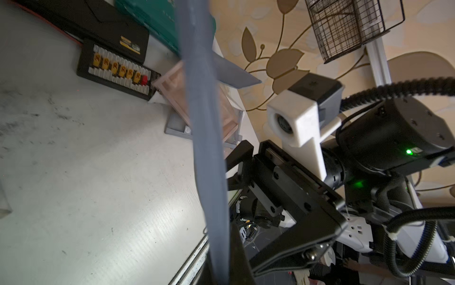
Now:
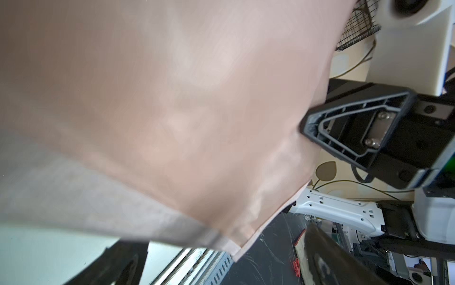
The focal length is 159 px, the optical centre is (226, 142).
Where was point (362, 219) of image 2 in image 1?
[350, 236]
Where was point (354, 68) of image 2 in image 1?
[344, 75]
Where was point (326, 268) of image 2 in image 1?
on the gripper
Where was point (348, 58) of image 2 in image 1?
[338, 64]
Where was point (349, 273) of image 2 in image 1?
on the gripper
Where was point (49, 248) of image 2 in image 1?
out of view
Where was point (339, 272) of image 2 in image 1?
on the gripper
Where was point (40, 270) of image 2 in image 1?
out of view
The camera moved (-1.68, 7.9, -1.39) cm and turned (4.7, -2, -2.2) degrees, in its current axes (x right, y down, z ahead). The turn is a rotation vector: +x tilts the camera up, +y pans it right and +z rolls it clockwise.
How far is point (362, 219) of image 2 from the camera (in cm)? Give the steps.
Match in image 1: (350, 236)
Lens distortion: small, but non-square pixels can throw off triangulation
Estimated depth ~ 35.9 cm
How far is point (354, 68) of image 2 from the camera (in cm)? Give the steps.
Match in image 1: (344, 75)
Lens distortion: small, but non-square pixels can throw off triangulation
Estimated depth ~ 49.2 cm
